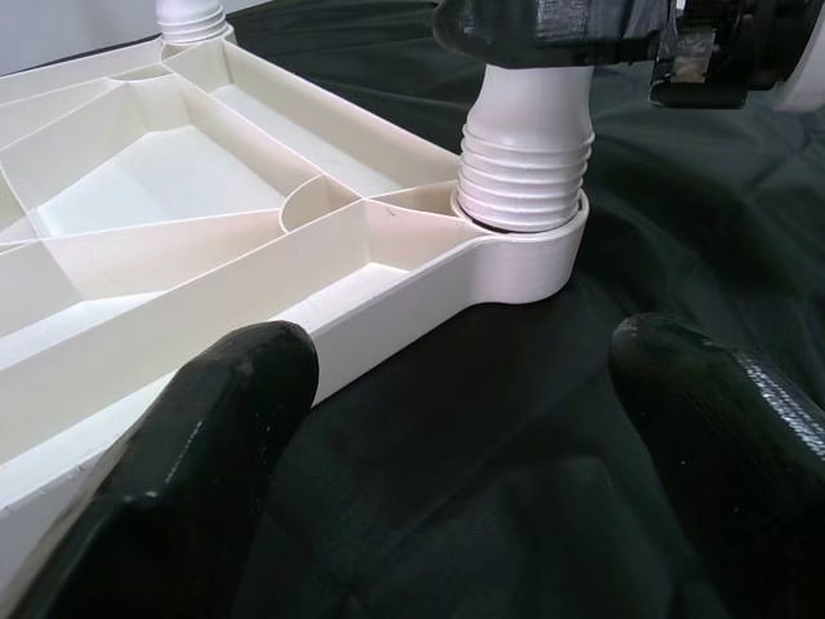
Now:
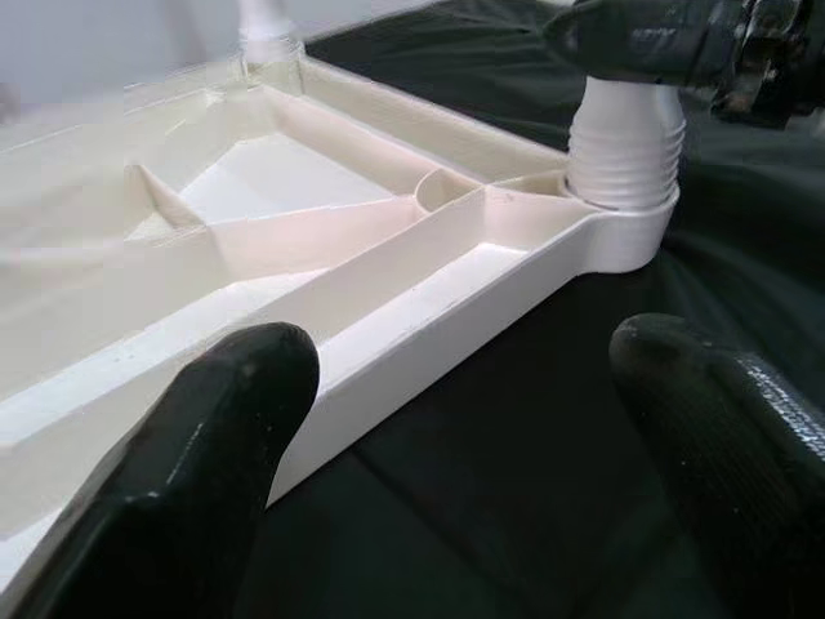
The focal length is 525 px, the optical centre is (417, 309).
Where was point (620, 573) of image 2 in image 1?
out of view
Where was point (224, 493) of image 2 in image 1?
on the gripper
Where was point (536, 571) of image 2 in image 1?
out of view
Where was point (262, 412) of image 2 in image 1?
on the gripper
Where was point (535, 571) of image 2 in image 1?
out of view
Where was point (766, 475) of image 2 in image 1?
on the gripper
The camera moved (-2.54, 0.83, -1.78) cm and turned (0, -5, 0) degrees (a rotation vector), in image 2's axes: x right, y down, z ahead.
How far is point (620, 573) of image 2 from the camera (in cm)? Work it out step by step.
In image 1: out of view, so can't triangulate
Depth by eye ≈ 13.2 cm
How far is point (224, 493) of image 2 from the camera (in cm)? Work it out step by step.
In image 1: it moves with the camera, so can't triangulate
Depth by eye ≈ 6.3 cm
